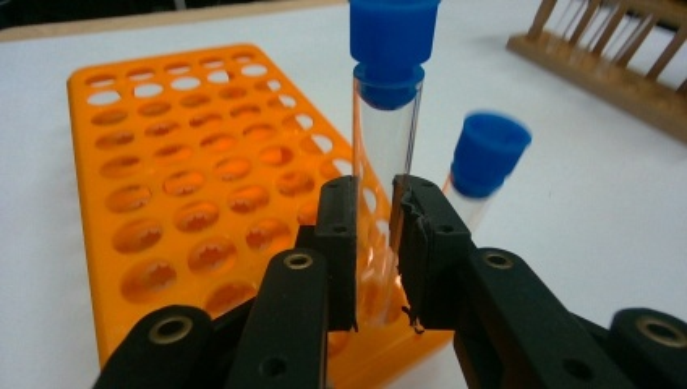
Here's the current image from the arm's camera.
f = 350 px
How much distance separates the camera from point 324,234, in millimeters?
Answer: 78
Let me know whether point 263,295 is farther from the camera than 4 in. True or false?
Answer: False.
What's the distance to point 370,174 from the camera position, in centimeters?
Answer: 7.7
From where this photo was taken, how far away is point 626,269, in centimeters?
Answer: 20.5
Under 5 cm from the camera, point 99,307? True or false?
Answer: False.
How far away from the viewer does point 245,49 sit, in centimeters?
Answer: 25.8
